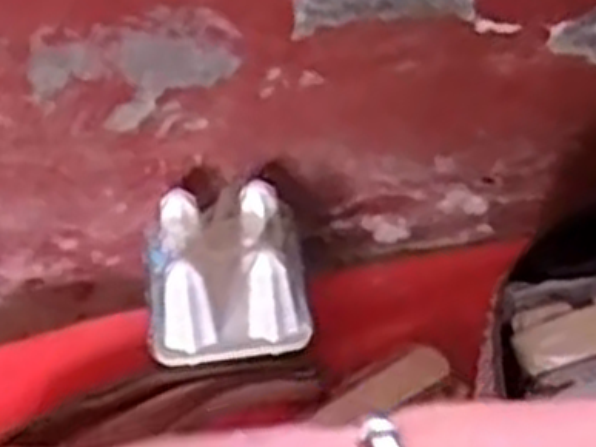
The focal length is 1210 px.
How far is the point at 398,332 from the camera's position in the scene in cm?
102.0

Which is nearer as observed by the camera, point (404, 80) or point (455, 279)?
point (404, 80)

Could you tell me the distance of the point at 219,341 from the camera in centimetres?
95.5

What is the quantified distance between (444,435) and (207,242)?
676 mm

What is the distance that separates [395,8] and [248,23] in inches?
4.27

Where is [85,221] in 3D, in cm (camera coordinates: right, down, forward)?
(-17.3, -0.2, 100.9)

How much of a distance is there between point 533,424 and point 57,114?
690 millimetres

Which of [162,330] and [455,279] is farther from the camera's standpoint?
[455,279]

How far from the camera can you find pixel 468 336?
1030 millimetres

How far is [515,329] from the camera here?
2.678 feet

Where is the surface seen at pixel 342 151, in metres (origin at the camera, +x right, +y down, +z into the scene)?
(0.037, -0.059, 0.991)

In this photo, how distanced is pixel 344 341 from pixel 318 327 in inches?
1.04

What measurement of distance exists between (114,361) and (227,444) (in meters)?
0.740

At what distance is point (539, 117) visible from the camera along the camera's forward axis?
994mm

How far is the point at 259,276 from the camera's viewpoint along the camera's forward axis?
0.920 m

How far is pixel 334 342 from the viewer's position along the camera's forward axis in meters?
0.990

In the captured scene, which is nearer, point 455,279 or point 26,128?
point 26,128

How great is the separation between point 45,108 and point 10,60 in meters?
0.047

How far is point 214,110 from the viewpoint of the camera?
0.934 metres

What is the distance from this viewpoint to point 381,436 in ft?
0.943

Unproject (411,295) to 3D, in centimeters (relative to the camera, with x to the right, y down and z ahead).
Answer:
(10.0, 6.3, 106.0)
